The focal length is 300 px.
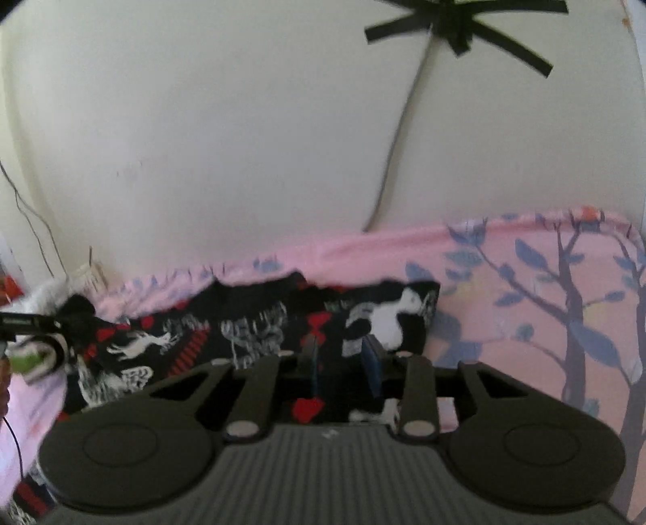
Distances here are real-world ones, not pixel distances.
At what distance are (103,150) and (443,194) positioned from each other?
0.56 m

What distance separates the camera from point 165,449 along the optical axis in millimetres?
46

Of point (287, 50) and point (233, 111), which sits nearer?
point (287, 50)

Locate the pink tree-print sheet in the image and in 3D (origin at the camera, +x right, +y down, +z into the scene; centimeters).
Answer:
(525, 306), at (15.3, 2.9, 20.2)

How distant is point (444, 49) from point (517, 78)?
0.08m

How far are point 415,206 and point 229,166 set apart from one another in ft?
0.78

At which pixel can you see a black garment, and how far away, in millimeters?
(250, 327), 279 millimeters

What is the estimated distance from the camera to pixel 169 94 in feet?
1.04

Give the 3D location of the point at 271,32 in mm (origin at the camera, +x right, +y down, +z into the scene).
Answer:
(-67, -263, 250)

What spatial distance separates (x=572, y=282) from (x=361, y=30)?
0.31 meters

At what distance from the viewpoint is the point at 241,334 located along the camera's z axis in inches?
10.78

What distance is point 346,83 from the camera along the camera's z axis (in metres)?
0.27

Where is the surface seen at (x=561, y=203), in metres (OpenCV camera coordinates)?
(0.263, -0.076, 0.264)

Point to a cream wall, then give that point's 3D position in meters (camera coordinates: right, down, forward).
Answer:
(242, 141), at (-0.111, -0.160, 0.337)

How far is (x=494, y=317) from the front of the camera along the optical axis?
0.20 meters

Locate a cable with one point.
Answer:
(399, 133)

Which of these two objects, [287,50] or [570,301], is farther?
[287,50]

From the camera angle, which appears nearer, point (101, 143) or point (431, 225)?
point (431, 225)

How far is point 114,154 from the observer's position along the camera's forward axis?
1.287 ft

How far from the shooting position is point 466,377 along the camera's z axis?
2.99 inches

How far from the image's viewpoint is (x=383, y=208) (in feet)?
1.11
